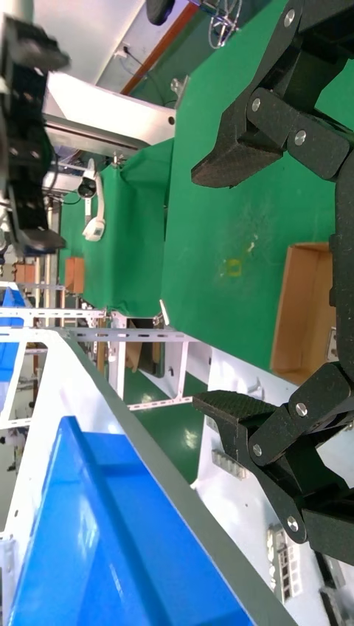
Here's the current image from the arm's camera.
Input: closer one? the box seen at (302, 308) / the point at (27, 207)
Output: the point at (27, 207)
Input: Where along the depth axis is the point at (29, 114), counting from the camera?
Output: 0.233 meters
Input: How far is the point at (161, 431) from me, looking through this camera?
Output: 2.462 meters
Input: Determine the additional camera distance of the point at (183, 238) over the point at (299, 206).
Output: 0.280 meters
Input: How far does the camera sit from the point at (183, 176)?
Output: 0.751 meters
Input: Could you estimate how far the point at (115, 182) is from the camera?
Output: 1.233 meters
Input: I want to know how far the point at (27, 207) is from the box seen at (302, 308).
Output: 0.358 meters
